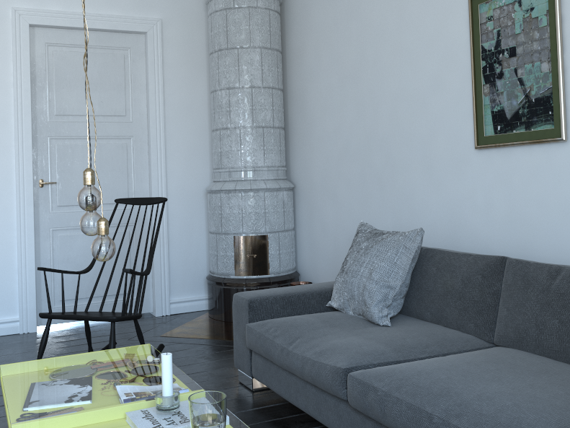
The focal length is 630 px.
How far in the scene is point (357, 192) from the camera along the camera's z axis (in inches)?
174

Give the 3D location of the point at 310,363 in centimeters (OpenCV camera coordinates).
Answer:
(11, 61, 269)

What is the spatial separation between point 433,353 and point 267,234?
244cm

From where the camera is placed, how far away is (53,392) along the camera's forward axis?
8353 millimetres

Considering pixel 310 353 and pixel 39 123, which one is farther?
pixel 39 123

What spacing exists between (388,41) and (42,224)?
116 inches

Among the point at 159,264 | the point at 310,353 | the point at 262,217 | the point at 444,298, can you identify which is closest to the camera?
the point at 310,353

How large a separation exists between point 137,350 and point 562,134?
7.60 metres

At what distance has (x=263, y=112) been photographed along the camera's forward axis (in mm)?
4957

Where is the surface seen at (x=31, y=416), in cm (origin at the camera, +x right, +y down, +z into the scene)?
(-322, 256, 818)

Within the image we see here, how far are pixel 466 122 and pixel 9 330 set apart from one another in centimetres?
359

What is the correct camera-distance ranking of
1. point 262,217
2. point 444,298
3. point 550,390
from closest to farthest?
point 550,390
point 444,298
point 262,217

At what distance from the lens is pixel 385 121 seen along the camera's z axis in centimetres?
408

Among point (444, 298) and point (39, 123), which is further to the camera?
point (39, 123)

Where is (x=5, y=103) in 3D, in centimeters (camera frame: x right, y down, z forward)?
(-212, -83, 469)

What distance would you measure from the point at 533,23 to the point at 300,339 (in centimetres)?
184

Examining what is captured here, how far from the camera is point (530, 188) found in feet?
10.2

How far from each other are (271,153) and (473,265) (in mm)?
2387

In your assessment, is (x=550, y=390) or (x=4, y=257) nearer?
(x=550, y=390)

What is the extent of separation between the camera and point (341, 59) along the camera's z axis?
14.8 feet

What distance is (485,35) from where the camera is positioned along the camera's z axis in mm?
3266

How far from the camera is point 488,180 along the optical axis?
10.9 ft

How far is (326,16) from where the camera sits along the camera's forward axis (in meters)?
4.65
